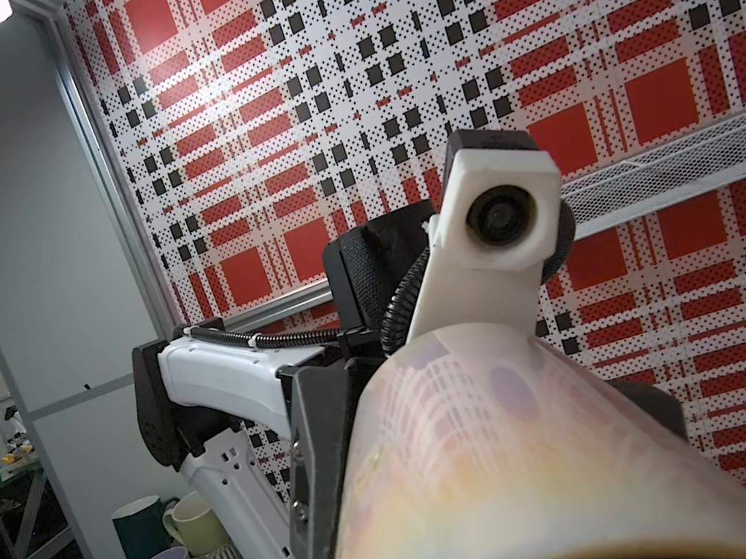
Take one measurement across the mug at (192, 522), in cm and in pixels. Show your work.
True size ≈ 10.7 cm
Endpoints: (178, 502), (212, 552)
Apparent size = √((212 - 178)² + (552 - 502)²) = 60 px
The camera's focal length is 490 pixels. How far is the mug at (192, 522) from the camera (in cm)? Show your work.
Distance from the camera = focal length · true size / apparent size = 490 · 10.7 / 60 = 87.4 cm
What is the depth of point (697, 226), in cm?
61.2
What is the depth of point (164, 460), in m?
0.48
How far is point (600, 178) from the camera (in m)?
0.61
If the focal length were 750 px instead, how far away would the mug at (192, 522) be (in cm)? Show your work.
Distance from the camera = focal length · true size / apparent size = 750 · 10.7 / 60 = 133.7 cm
